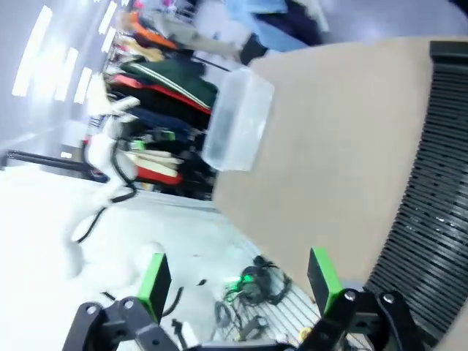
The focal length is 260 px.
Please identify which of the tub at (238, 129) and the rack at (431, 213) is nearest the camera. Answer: the rack
